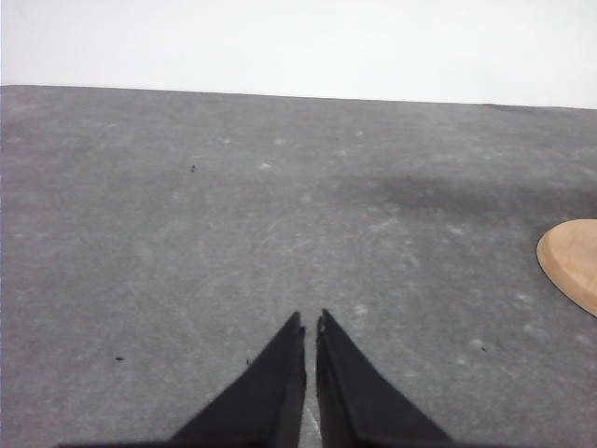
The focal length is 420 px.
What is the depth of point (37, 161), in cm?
44.4
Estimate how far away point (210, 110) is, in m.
0.61
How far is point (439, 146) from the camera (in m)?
0.56
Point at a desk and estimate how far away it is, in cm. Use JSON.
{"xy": [447, 191], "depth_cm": 45.1}
